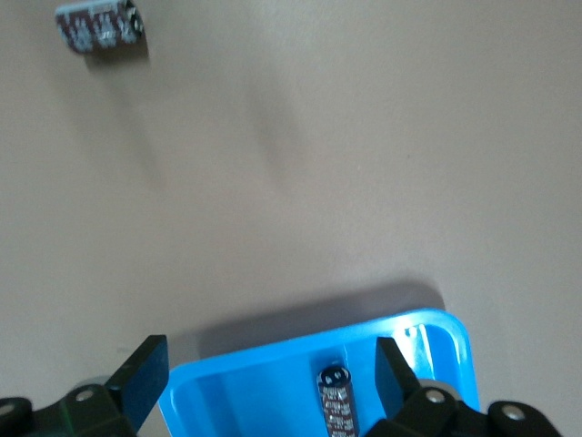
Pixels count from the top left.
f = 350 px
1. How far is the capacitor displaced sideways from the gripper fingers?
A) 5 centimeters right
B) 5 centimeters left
A)
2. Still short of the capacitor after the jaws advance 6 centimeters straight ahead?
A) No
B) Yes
B)
